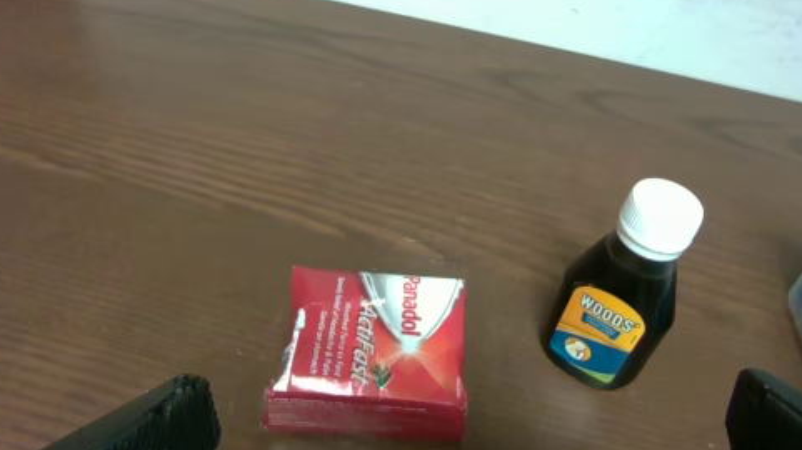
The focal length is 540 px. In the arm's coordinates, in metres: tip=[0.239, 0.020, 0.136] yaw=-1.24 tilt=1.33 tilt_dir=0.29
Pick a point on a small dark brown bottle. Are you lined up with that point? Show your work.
Small dark brown bottle: pixel (612, 317)
Spot straight below the gripper: below the image
Gap right in the image ≈ 0.086 m
Gap up in the image ≈ 0.106 m
Image right, in the arm's axes = (cos(yaw), sin(yaw)) = (cos(-1.24), sin(-1.24)) = (0.325, -0.946)
Image up, in the arm's axes = (-sin(yaw), cos(yaw)) = (0.946, 0.325)
Move = gap right * image right + gap up * image up = 0.086 * (0.325, -0.946) + 0.106 * (0.946, 0.325) = (0.128, -0.047) m
New position = tip + move = (0.239, 0.020) + (0.128, -0.047) = (0.367, -0.027) m
Length of the move = sqrt(0.128^2 + (-0.047)^2) = 0.136 m
Lined up (within 0.02 m)? 0.136 >= 0.02, so no
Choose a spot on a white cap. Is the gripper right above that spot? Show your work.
White cap: pixel (661, 217)
Spot straight below the gripper: below the image
Gap right in the image ≈ 0.087 m
Gap up in the image ≈ 0.112 m
Image right, in the arm's axes = (cos(yaw), sin(yaw)) = (cos(-1.24), sin(-1.24)) = (0.325, -0.946)
Image up, in the arm's axes = (-sin(yaw), cos(yaw)) = (0.946, 0.325)
Move = gap right * image right + gap up * image up = 0.087 * (0.325, -0.946) + 0.112 * (0.946, 0.325) = (0.134, -0.046) m
New position = tip + move = (0.239, 0.020) + (0.134, -0.046) = (0.373, -0.026) m
Length of the move = sqrt(0.134^2 + (-0.046)^2) = 0.142 m
Lined up (within 0.02 m)? 0.142 >= 0.02, so no
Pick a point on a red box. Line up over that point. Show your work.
Red box: pixel (372, 365)
Spot straight below the gripper: below the image
Gap right in the image ≈ -0.018 m
Gap up in the image ≈ 0.084 m
Image right, in the arm's axes = (cos(yaw), sin(yaw)) = (cos(-1.24), sin(-1.24)) = (0.325, -0.946)
Image up, in the arm's axes = (-sin(yaw), cos(yaw)) = (0.946, 0.325)
Move = gap right * image right + gap up * image up = -0.018 * (0.325, -0.946) + 0.084 * (0.946, 0.325) = (0.074, 0.044) m
New position = tip + move = (0.239, 0.020) + (0.074, 0.044) = (0.313, 0.064) m
Length of the move = sqrt(0.074^2 + 0.044^2) = 0.086 m
Already lined up (within 0.02 m)? 0.086 >= 0.02, so no
